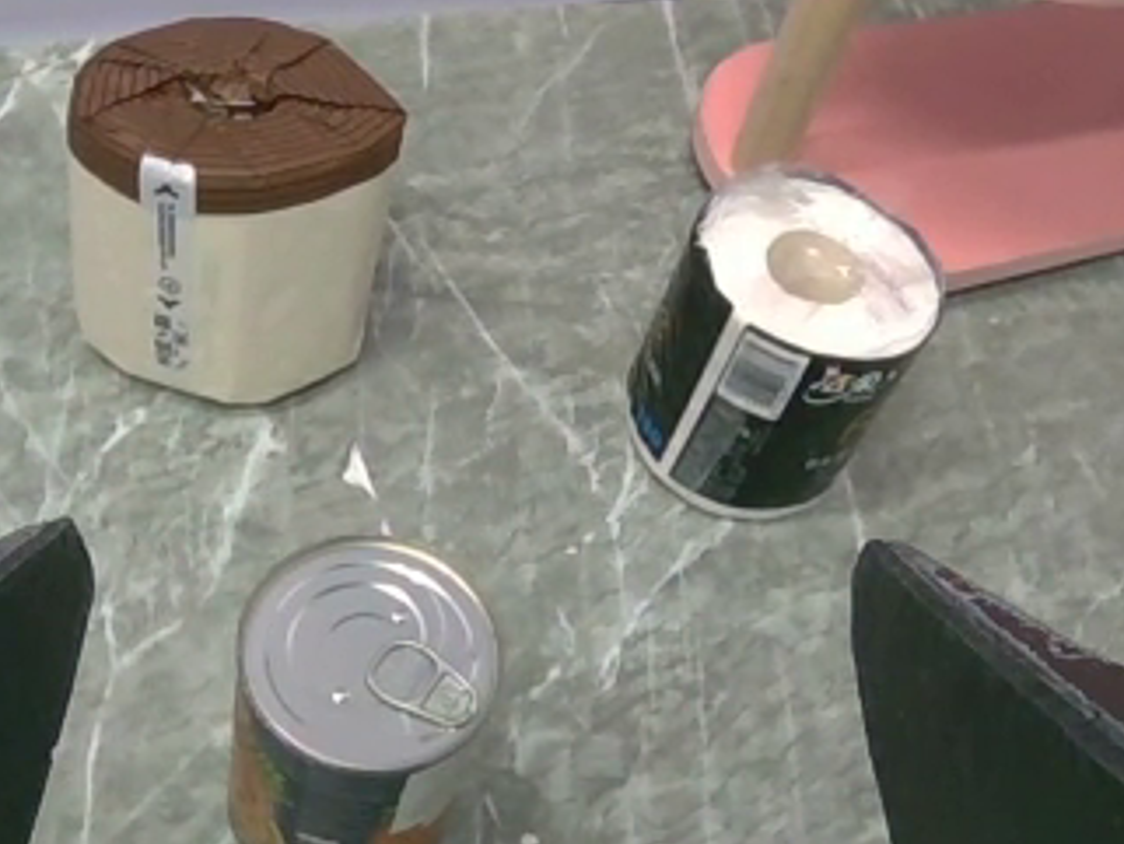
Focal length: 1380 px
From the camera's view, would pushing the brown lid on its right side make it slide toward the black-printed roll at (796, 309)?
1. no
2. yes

1

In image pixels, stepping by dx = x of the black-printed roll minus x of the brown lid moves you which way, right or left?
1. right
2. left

1

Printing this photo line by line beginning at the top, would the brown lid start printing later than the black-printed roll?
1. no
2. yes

1

